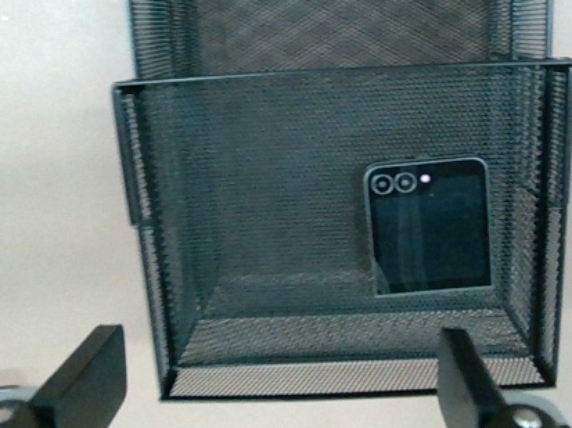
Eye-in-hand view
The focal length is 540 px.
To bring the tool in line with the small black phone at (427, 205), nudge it right.
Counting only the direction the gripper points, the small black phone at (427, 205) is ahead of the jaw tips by 152 mm.
